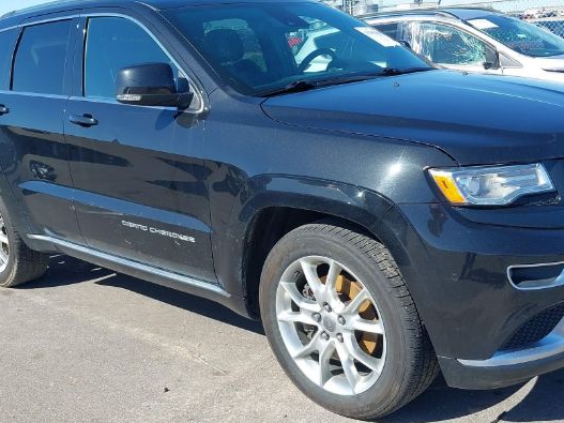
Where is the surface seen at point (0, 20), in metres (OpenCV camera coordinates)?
(-1.99, -1.35, 5.58)

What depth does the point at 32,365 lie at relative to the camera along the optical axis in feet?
14.2

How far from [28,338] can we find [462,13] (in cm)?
633

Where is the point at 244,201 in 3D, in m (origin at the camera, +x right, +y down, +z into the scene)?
(-0.17, -0.04, 3.57)

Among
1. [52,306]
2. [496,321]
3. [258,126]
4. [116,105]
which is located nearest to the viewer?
[496,321]

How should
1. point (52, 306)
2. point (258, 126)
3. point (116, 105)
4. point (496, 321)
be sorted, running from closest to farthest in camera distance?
point (496, 321) → point (258, 126) → point (116, 105) → point (52, 306)

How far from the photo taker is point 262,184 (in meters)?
3.47

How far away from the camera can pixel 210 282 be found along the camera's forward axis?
3.94 m

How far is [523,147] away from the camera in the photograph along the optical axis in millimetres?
3013

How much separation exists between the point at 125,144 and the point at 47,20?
1327 mm

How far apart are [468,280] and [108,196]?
2.23 meters

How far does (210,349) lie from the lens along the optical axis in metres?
4.35

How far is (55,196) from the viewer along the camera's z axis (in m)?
4.81

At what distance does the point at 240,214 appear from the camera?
3.61m

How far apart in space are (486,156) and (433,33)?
622 cm

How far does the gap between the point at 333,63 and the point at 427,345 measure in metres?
1.75

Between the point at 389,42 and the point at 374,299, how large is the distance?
2079 millimetres

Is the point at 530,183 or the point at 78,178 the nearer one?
the point at 530,183

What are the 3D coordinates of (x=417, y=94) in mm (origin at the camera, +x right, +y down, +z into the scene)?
(618, -530, 3594)

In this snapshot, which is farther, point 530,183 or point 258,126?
point 258,126

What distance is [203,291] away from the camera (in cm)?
400

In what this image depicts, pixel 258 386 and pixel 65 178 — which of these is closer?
pixel 258 386

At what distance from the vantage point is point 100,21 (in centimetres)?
454
